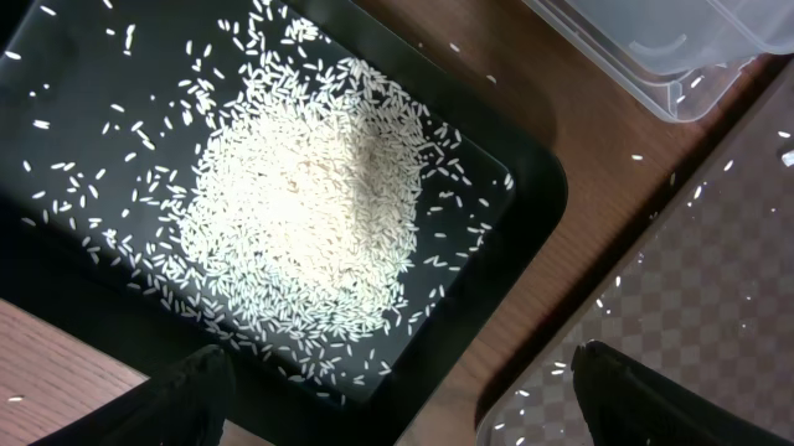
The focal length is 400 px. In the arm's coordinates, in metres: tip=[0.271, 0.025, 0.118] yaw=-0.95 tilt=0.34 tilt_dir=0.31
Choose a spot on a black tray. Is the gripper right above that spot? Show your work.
Black tray: at (67, 290)
Where the gripper would land: (374, 256)
Gap right in the image ≈ -0.149 m
Gap up in the image ≈ -0.013 m
Image right, in the arm's axes = (cos(yaw), sin(yaw)) = (cos(-0.95), sin(-0.95)) = (0.582, -0.813)
Image up, in the arm's axes = (-sin(yaw), cos(yaw)) = (0.813, 0.582)
Move = gap right × image right + gap up × image up = -0.149 × (0.582, -0.813) + (-0.013) × (0.813, 0.582) = (-0.097, 0.114) m
New position = tip + move = (0.271, 0.025) + (-0.097, 0.114) = (0.174, 0.139) m
Distance to move = √((-0.097)² + 0.114²) = 0.150 m
Lined up (within 0.02 m)? 0.150 ≥ 0.02, so no
